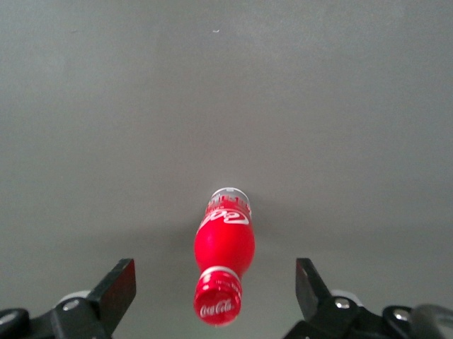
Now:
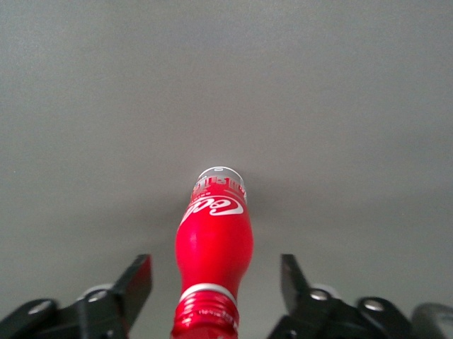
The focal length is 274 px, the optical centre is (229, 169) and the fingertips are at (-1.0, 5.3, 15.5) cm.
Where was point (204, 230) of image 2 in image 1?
[219, 233]
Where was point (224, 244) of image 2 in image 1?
[233, 244]
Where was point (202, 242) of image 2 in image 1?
[216, 241]
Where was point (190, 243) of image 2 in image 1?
[207, 241]
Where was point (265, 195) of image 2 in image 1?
[268, 216]
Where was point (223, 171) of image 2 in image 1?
[233, 192]
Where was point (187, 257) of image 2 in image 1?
[205, 251]
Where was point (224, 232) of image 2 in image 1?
[234, 235]
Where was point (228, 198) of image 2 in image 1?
[237, 212]
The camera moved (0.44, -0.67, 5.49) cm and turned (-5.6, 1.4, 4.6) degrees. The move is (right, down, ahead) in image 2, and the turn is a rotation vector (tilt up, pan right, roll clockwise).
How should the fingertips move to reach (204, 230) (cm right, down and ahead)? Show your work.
Same point in image 1: (219, 233)
Lens distortion: small
Without the rotation = (219, 233) rotated by (5.6, -1.4, -4.6) degrees = (217, 206)
Disparity in y = 206 - 230 = -24 px
Pixels from centre = 206 - 169 = 37 px
Depth = (focal length × move down - pixels from centre × move ahead) / disparity = (274 × (-0.67) - 37 × 5.49) / (-24) = (-183.58 - 203.13) / (-24) = -386.71 / (-24) = 16.1 cm
Right of the camera = (x - centre x) × depth / focal length = (204 - 229) × 16.1 / 274 = -1.5 cm
Down from the camera = (y - centre y) × depth / focal length = (230 - 169) × 16.1 / 274 = 3.6 cm
Offset = (right, down, depth) - fingertips = (-1.5, 3.6, 16.1) - (-1.0, 5.3, 15.5) = (-0.5, -1.7, 0.6) cm
Is that point where the fingertips would close? maybe
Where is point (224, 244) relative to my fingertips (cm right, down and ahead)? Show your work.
Same point in image 1: (233, 244)
Lens distortion: small
Without the rotation = (233, 244) rotated by (5.6, -1.4, -4.6) degrees = (231, 216)
Disparity in y = 216 - 244 = -28 px
Pixels from centre = 216 - 169 = 47 px
Depth = (focal length × move down - pixels from centre × move ahead) / disparity = (274 × (-0.67) - 47 × 5.49) / (-28) = (-183.58 - 258.03) / (-28) = -441.61 / (-28) = 15.8 cm
Right of the camera = (x - centre x) × depth / focal length = (224 - 229) × 15.8 / 274 = -0.3 cm
Down from the camera = (y - centre y) × depth / focal length = (244 - 169) × 15.8 / 274 = 4.3 cm
Offset = (right, down, depth) - fingertips = (-0.3, 4.3, 15.8) - (-1.0, 5.3, 15.5) = (0.7, -1.0, 0.3) cm
Is that point where the fingertips would close? yes
